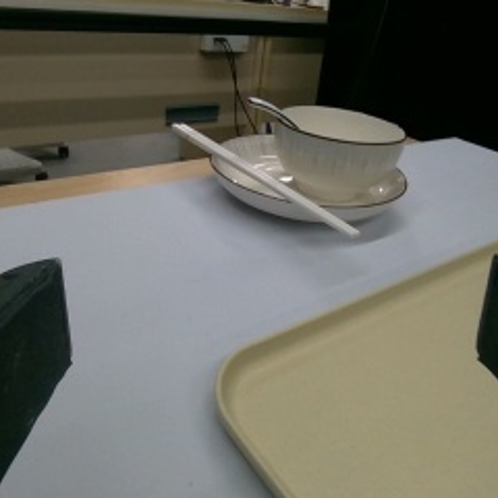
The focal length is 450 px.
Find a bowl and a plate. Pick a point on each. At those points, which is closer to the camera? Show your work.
Bowl: at (341, 152), depth ≈ 35.1 cm
Plate: at (252, 148), depth ≈ 46.7 cm
Compare the depths: 35.1 < 46.7
Closer: bowl
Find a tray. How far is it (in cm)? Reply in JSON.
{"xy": [368, 411], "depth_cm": 20.9}
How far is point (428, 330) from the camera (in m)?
0.265
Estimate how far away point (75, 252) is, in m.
0.313
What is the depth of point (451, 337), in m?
0.262
